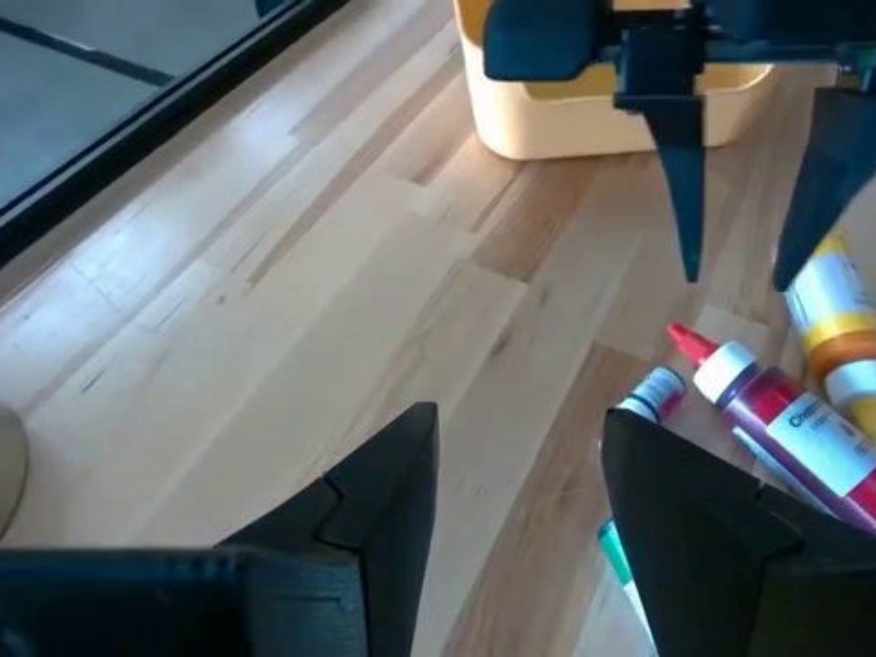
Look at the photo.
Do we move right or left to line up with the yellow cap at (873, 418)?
right
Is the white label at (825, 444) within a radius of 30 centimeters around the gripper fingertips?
yes
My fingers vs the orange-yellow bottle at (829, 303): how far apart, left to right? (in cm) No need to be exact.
right by 15 centimeters
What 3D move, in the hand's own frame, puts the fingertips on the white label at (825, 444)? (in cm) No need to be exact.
right by 12 centimeters, down by 6 centimeters and forward by 10 centimeters
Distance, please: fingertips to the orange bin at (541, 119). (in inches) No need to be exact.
11 inches
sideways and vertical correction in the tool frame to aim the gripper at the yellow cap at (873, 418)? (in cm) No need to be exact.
right by 16 centimeters and down by 6 centimeters
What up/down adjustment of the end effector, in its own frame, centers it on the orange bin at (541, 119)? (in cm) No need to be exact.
up by 6 centimeters
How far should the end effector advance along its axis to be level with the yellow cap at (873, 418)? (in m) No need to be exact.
0.12 meters
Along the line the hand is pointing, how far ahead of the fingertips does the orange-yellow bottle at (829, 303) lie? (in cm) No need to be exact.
16 centimeters
